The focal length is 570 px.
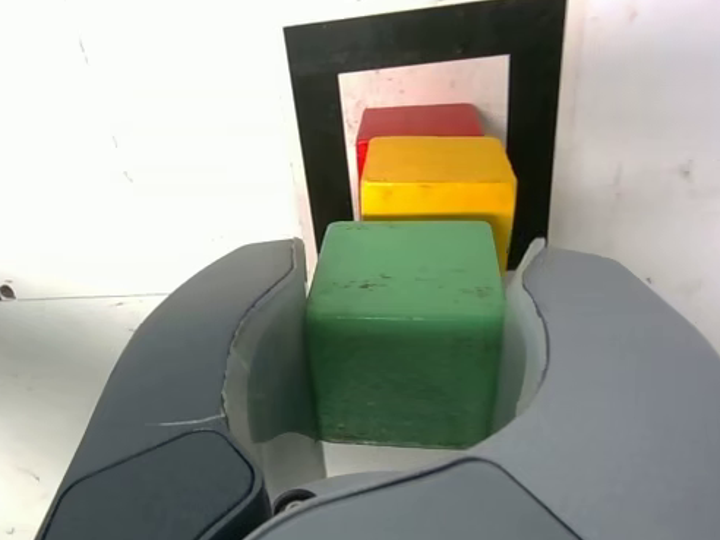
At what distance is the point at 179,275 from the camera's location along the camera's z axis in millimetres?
266

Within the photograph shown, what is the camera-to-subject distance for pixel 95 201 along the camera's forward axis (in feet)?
0.818

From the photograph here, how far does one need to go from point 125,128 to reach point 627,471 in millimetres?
226

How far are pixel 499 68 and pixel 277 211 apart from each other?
0.339ft

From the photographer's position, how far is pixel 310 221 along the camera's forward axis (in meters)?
0.248

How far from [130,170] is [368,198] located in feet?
0.443

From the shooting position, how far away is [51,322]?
286 millimetres

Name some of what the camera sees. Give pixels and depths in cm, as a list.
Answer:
- red cube (420, 120): 20.9 cm
- green cube (406, 337): 11.3 cm
- yellow cube (442, 185): 15.1 cm

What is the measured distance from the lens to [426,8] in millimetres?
204

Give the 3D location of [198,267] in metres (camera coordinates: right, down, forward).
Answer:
(-0.076, -0.001, 0.263)

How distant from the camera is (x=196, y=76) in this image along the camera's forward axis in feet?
0.722

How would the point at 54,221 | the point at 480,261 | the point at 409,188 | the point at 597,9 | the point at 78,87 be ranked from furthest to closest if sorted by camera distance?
1. the point at 54,221
2. the point at 78,87
3. the point at 597,9
4. the point at 409,188
5. the point at 480,261

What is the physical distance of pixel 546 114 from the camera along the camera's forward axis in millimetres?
220

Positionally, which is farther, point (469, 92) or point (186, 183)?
point (186, 183)

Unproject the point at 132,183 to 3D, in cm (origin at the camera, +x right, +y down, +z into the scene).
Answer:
(-9.9, -3.8, 24.4)

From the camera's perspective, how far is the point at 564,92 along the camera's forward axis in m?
0.216

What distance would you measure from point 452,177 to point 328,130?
0.290ft

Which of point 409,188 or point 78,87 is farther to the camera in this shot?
point 78,87
